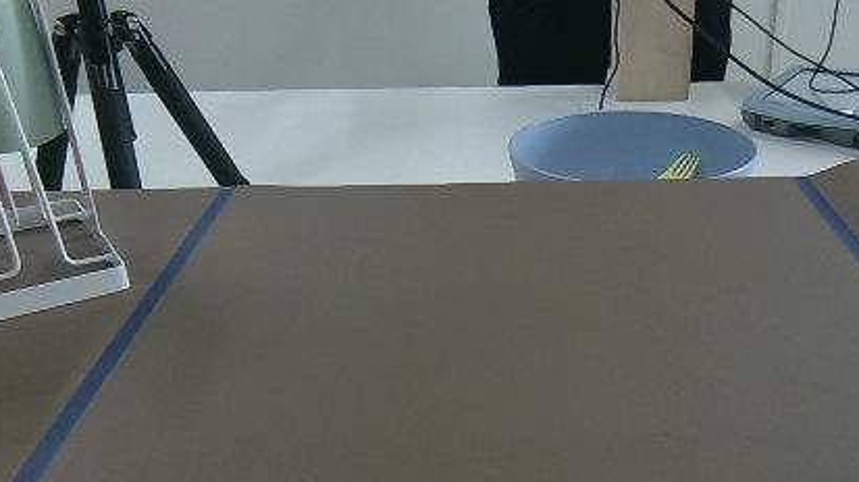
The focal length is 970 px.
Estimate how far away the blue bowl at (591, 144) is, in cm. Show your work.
Physical size: about 19.5 cm
Edges: (510, 145), (756, 145)
Size in the image = 756 - 510 = 246 px
Distance from the camera = focal length * physical size / size in the image = 970 * 19.5 / 246 = 76.9 cm
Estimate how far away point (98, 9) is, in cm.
75.3
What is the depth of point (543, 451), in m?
0.396
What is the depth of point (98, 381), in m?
0.446
